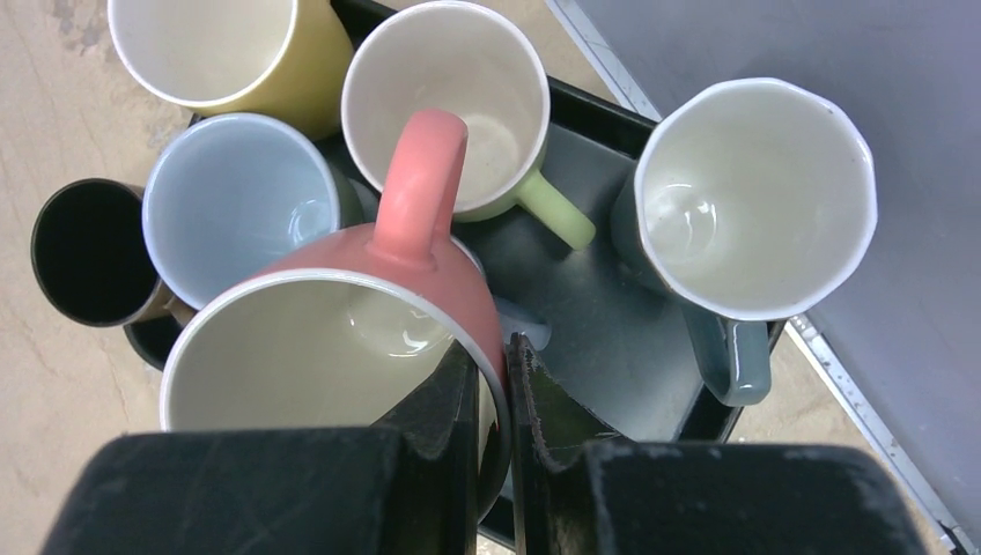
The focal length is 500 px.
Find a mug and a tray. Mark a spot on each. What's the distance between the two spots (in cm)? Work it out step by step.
Mug: pixel (744, 219), depth: about 24.2 cm
Tray: pixel (618, 355), depth: about 28.8 cm
Gap across the image: about 8.8 cm
Depth gap = 28.8 - 24.2 = 4.6 cm
Straight-line distance = sqrt(gap across the image^2 + depth gap^2) = sqrt(8.8^2 + 4.6^2) = 9.9 cm
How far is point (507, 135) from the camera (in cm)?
26.5
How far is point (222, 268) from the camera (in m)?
0.227
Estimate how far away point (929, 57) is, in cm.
15.5
